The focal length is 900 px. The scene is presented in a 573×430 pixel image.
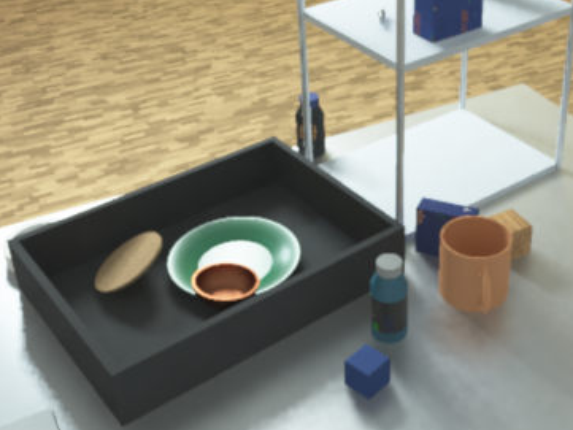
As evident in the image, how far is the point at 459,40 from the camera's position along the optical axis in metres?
1.133

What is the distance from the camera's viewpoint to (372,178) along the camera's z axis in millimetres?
1357

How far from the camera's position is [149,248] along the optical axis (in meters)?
1.193

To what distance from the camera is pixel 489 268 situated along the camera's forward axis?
1.079 m

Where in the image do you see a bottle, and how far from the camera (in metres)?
(389, 300), 1.047 metres

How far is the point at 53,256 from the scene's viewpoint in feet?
3.997

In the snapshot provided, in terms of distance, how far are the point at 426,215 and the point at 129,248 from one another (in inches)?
15.49

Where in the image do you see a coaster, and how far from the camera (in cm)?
[127,262], 119.8 cm

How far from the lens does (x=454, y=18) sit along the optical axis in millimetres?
1127

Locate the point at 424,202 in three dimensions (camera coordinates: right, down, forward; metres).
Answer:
(0.184, -0.016, 1.190)

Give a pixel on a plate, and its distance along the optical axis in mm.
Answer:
(237, 245), 1252 mm

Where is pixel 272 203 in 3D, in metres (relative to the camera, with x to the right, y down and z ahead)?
(-0.020, -0.017, 1.335)

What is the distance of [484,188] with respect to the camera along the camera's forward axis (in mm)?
1317

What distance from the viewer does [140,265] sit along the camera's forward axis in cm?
117.1
